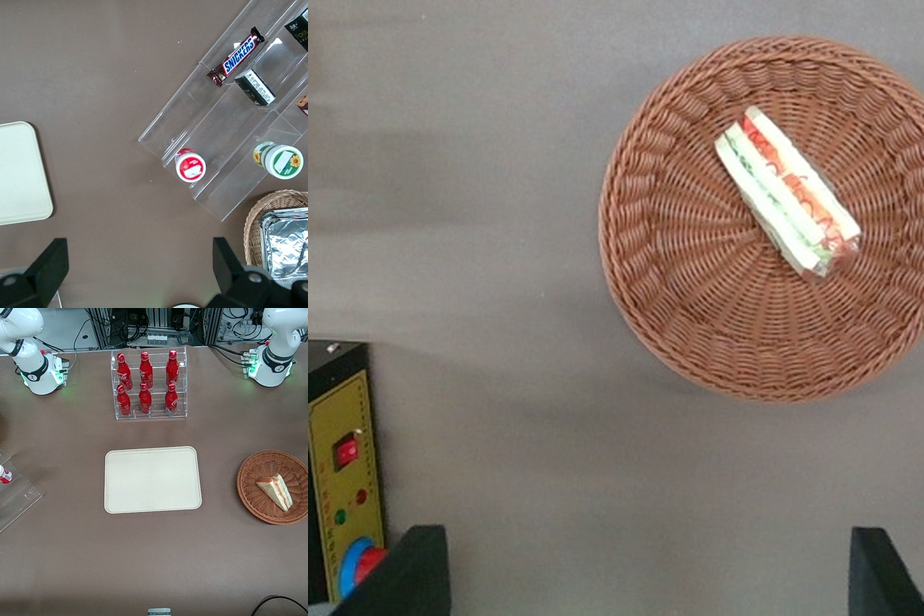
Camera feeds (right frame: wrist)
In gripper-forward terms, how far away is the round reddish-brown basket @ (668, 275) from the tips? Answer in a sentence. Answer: The fingertips would draw level with the round reddish-brown basket @ (668, 275) after a forward move of 44.8 centimetres.
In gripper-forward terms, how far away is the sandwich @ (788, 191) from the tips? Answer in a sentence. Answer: The fingertips would draw level with the sandwich @ (788, 191) after a forward move of 35.1 centimetres.
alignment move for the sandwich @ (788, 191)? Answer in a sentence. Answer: In the plane normal to the approach direction, the tool must move to align with the sandwich @ (788, 191) by 7.4 centimetres right and 8.8 centimetres up.
